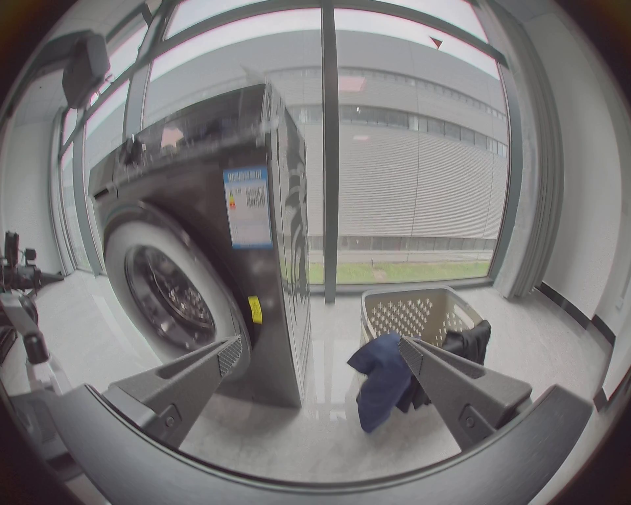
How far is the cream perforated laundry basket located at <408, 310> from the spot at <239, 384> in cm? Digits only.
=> 63.2
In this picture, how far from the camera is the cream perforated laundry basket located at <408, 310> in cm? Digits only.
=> 58.5
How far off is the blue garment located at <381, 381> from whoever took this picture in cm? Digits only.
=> 32.0
